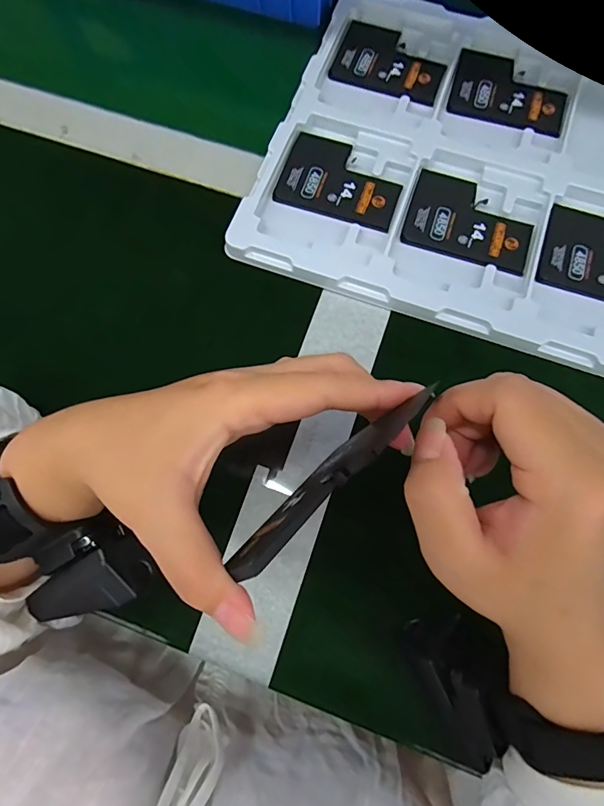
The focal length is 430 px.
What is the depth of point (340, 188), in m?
0.333
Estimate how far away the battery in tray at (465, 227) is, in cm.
32.4
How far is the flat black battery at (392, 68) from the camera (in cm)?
37.2
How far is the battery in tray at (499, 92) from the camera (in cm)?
35.8
